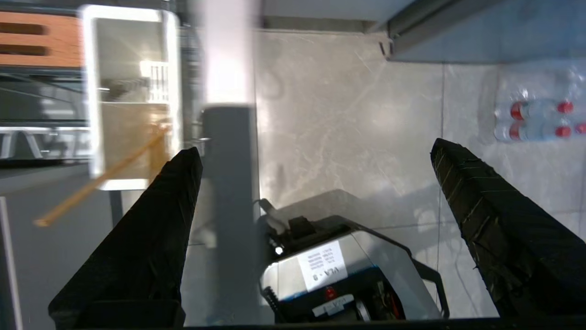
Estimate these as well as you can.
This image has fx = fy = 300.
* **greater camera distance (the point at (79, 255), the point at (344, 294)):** point at (344, 294)
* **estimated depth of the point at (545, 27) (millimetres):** 617
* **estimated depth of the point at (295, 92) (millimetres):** 845
